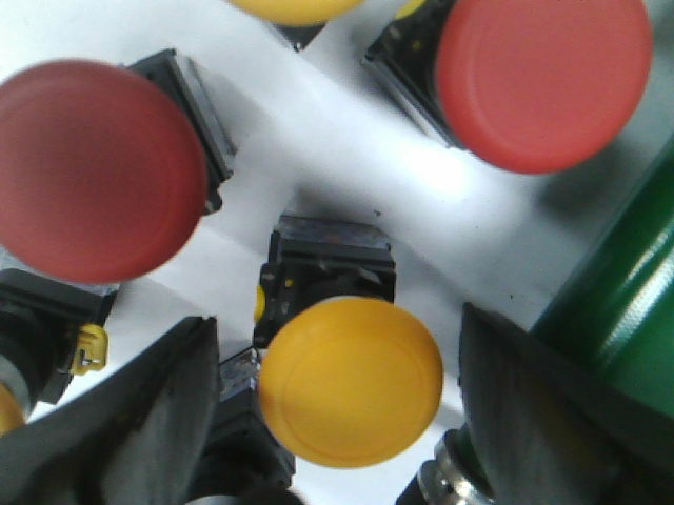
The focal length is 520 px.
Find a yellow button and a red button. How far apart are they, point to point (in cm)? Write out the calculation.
Yellow button: at (352, 370), depth: about 10.3 cm
Red button: at (541, 79), depth: about 9.1 cm
Gap across the image: about 6.3 cm
Depth gap = 10.3 - 9.1 = 1.2 cm
Total distance = sqrt(gap across the image^2 + depth gap^2) = sqrt(6.3^2 + 1.2^2) = 6.4 cm
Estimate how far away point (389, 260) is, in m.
0.14
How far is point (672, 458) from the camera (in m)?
0.06
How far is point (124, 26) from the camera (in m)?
0.15
